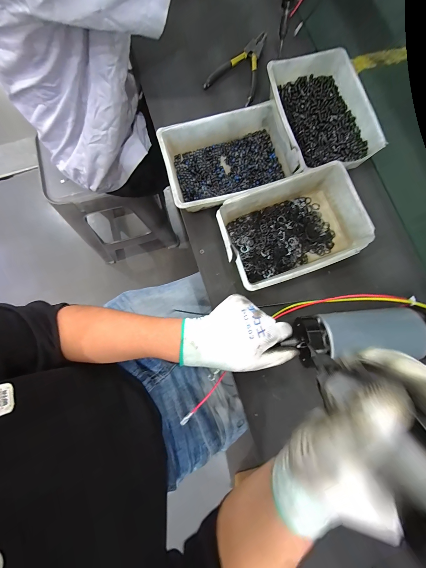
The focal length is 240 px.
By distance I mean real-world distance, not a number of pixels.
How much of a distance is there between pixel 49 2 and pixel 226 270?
404 mm

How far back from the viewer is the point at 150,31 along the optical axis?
13.67 inches

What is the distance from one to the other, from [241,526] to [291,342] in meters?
0.206

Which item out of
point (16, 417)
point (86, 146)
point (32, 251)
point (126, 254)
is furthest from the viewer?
point (32, 251)

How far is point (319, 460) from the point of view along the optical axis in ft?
0.447

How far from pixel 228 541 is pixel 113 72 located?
0.679 meters

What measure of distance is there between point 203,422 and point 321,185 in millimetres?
486

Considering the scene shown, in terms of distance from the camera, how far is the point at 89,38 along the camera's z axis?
1.210ft

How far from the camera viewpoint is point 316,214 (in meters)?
0.396

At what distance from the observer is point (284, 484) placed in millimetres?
183

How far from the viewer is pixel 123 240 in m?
1.022

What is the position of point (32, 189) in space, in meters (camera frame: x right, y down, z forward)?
(-0.996, -0.522, 1.310)

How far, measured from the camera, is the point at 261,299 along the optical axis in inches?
15.01

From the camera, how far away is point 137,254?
1.188 metres

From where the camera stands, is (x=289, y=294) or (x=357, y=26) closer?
(x=289, y=294)

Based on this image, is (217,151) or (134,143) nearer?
(217,151)

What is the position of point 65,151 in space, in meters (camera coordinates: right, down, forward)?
(-0.347, -0.310, 0.558)

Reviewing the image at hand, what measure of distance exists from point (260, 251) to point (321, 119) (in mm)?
263

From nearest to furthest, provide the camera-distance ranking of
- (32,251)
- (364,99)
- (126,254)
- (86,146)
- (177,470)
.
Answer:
(364,99) < (177,470) < (86,146) < (126,254) < (32,251)

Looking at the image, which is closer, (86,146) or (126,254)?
(86,146)

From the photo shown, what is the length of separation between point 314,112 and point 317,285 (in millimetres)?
308

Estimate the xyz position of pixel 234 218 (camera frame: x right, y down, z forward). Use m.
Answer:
(0.036, -0.109, 0.397)

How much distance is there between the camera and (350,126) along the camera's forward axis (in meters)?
0.406
